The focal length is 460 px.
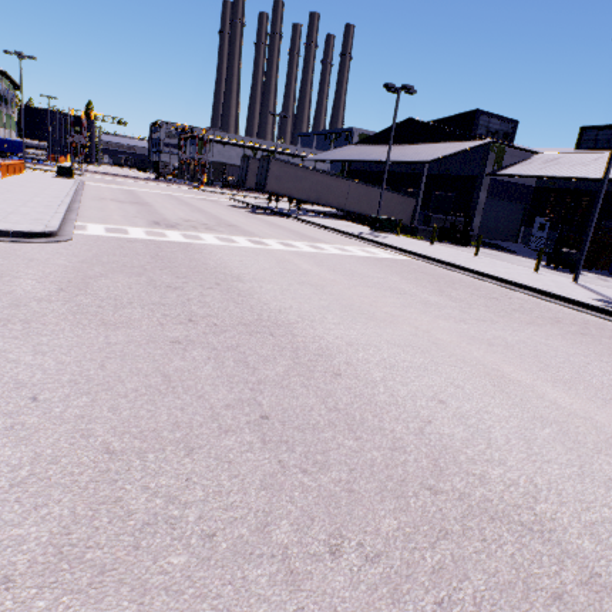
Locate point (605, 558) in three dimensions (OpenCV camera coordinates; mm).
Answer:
(2481, 2088, 3565)

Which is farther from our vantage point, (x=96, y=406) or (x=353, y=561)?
(x=96, y=406)

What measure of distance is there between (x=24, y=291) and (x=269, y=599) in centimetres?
801

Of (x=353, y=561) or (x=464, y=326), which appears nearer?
(x=353, y=561)

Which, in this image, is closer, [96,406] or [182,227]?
[96,406]

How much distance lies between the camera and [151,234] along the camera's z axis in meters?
18.2

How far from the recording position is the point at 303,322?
9.12m

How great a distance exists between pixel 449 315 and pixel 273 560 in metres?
9.21

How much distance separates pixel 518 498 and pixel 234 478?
2717 mm

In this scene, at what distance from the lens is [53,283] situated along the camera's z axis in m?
9.49

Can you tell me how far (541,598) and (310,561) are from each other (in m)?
1.68

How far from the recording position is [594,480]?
4.70 m

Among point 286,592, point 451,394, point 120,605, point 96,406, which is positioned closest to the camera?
point 120,605

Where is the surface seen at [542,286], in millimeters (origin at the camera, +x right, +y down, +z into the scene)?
(9006, -721, 16872)

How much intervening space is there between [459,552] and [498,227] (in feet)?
131

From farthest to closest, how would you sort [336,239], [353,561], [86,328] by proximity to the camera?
[336,239] → [86,328] → [353,561]

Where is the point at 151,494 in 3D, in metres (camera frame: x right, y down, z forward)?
(-1.26, 1.55, 3.73)

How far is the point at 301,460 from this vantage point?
444cm

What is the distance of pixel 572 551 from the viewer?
11.8 ft

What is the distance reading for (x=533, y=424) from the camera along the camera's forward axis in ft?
19.2

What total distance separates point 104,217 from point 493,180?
98.0 feet

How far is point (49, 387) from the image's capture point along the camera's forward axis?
527 centimetres

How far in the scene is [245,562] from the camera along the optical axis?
10.3 ft
